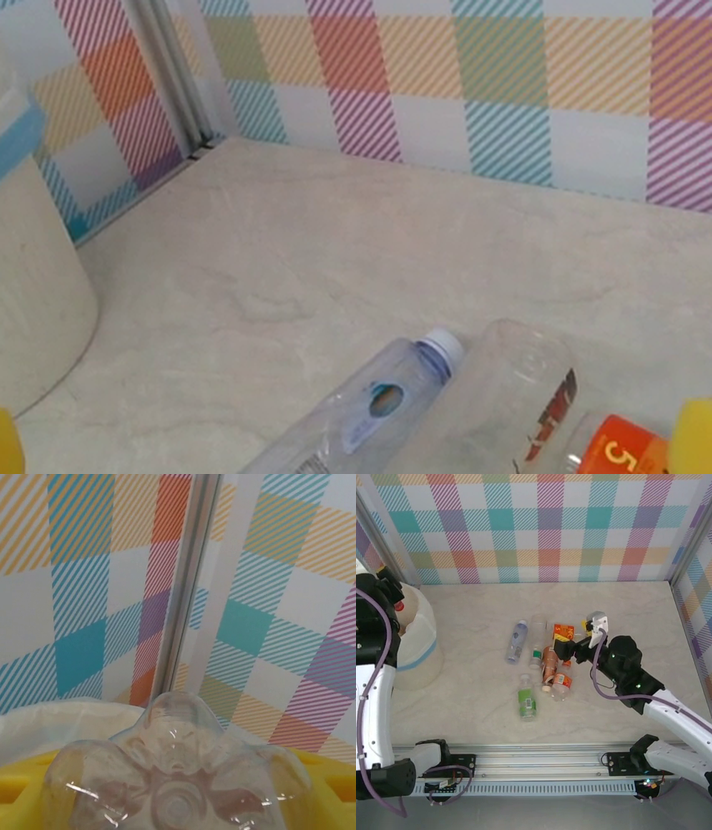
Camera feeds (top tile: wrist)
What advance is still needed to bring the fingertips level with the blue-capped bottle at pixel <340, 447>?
21.0 centimeters.
